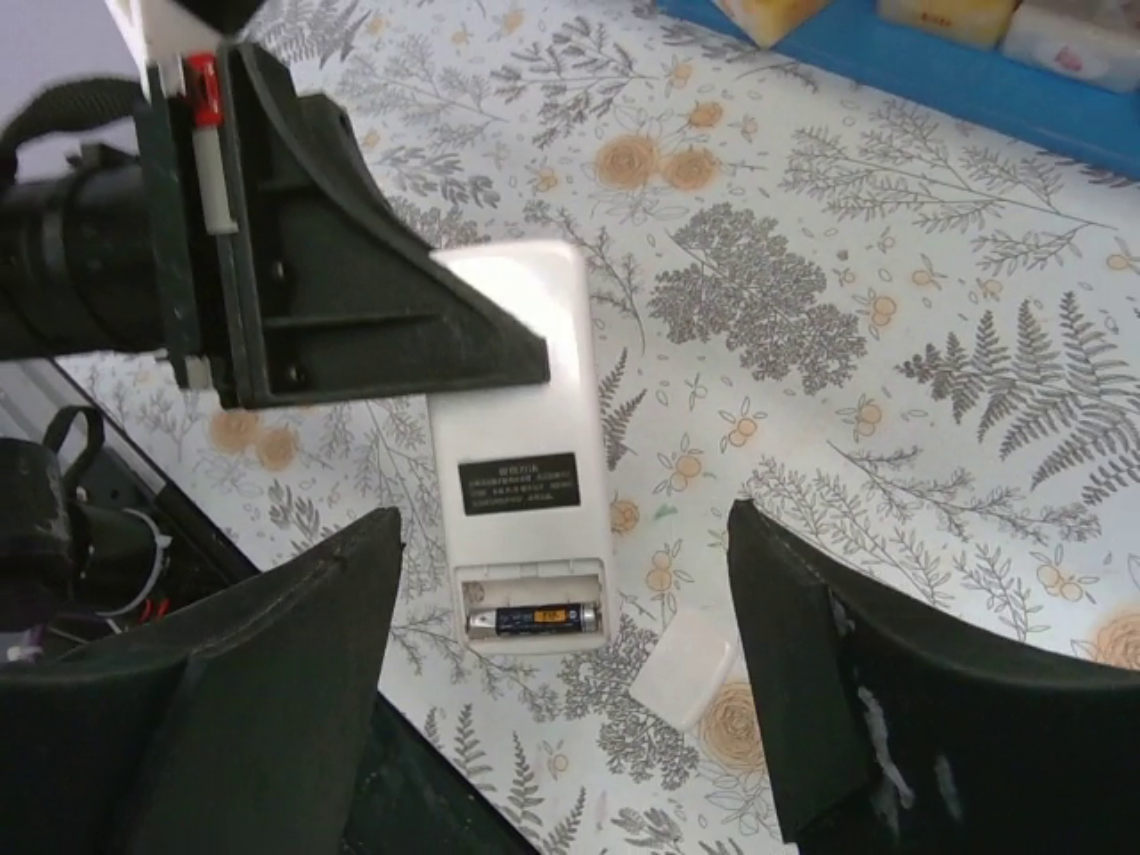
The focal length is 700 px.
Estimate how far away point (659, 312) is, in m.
0.397
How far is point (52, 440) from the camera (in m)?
0.448
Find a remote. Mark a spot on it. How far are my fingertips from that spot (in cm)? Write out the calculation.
Where the fingertips would meet: pixel (564, 525), depth ~ 14.9 cm
Remote: pixel (519, 447), depth ~ 21.5 cm
Forward = object depth - fingertip depth = 21.5 - 14.9 = 6.6 cm
Right of the fingertips ~ -1.4 cm
Down from the fingertips ~ -1.5 cm
Distance = sqrt(forward**2 + right**2 + down**2) = sqrt(6.6**2 + (-1.4)**2 + (-1.5)**2) = 6.9 cm
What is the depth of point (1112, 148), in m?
0.343
